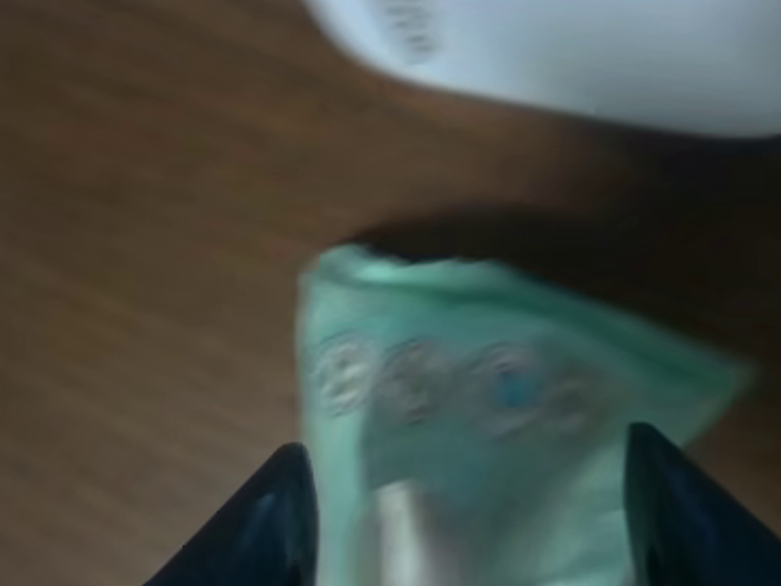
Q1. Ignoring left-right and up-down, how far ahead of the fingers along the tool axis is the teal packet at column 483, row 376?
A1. In the gripper's forward direction, the gap from the tips to the teal packet at column 483, row 376 measures 39 millimeters.

